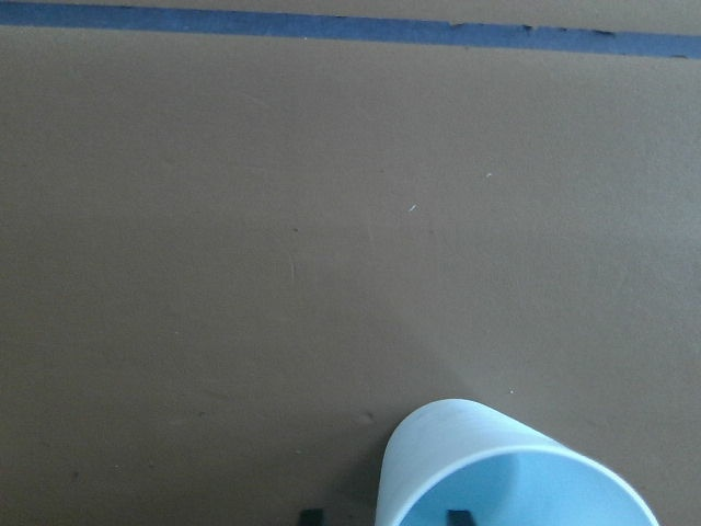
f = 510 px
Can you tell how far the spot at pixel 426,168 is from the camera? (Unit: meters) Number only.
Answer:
0.210
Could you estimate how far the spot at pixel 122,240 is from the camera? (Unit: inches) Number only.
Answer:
8.2
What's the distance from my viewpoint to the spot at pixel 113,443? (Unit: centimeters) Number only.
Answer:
20.7
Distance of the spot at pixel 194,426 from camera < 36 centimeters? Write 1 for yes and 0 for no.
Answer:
1
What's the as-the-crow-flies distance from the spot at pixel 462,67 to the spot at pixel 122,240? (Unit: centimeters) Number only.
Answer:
15.7
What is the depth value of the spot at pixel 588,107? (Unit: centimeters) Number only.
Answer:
21.2
